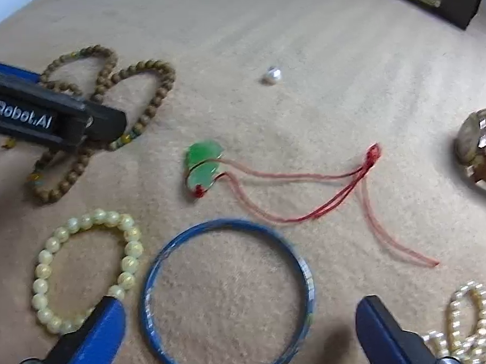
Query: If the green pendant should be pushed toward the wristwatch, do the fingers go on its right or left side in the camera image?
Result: Left
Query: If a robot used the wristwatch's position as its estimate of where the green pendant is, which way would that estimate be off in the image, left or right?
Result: Right
